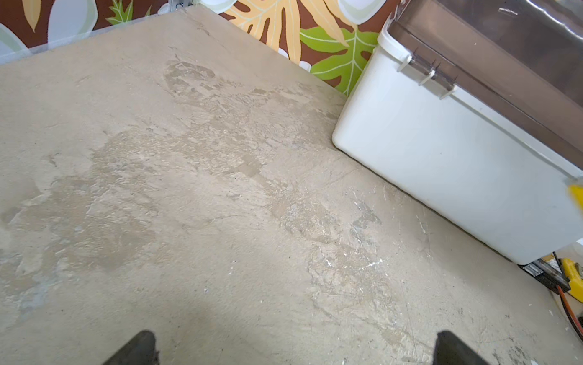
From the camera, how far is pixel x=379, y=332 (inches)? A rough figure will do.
9 in.

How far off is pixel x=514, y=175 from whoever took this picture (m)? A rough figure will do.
0.31 m.

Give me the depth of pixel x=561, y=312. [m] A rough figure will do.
0.36 m.

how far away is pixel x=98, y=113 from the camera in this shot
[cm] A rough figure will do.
25 cm.

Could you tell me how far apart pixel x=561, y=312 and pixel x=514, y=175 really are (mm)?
204 mm.

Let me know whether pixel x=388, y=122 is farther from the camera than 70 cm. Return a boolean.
False

